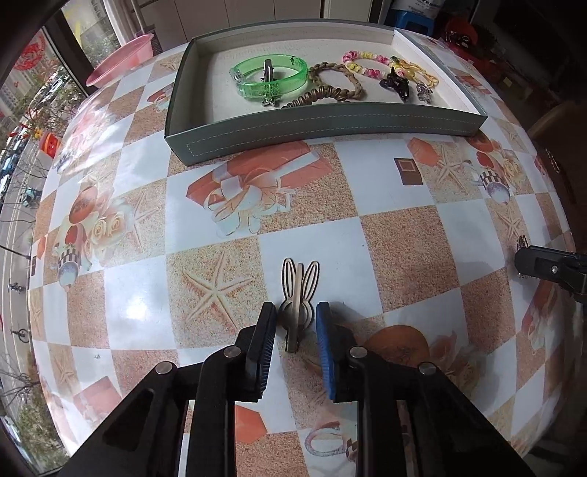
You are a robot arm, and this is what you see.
Question: Can you tell me which is farther away, the point at x=278, y=124 or the point at x=153, y=152? Tell me briefly.
Answer: The point at x=153, y=152, by depth.

Question: In this picture, how far from the camera is the point at x=364, y=108? Round it. Tell me briefly.
Answer: About 13 cm.

Question: Work out how far the point at x=383, y=185 is from the camera's viewpoint. Round it. Tell me briefly.
Answer: Roughly 15 cm.

Question: Is the separation between the point at x=108, y=313 and the camera under 8.7 cm? True or false?
Answer: False.

Question: Report the depth value at the point at x=170, y=234. Round it. Tell me briefly.
Answer: Close to 14 cm.

Question: Tell me the distance from the camera to the point at x=121, y=225. Round it. Answer in a sentence.
Answer: The point at x=121, y=225 sits about 14 cm away.

Question: Taking depth into account, what's the distance between the point at x=121, y=225 and the point at x=278, y=124? Round it. Answer in a sentence.
Answer: My estimate is 14 cm.

